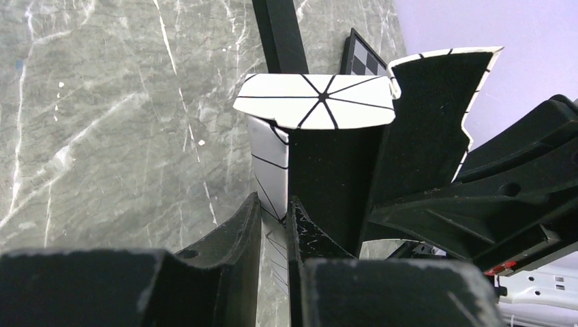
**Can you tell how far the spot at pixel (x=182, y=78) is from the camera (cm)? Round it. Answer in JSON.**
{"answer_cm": 31}

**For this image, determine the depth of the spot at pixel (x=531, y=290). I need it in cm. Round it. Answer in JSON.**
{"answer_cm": 47}

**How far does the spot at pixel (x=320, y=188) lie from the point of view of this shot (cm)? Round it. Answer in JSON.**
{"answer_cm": 16}

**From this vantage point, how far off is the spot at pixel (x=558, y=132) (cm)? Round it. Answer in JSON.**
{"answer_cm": 15}

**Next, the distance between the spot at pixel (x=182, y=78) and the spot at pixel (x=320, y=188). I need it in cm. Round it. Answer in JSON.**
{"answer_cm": 23}

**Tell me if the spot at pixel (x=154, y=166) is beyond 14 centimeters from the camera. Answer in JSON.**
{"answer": true}

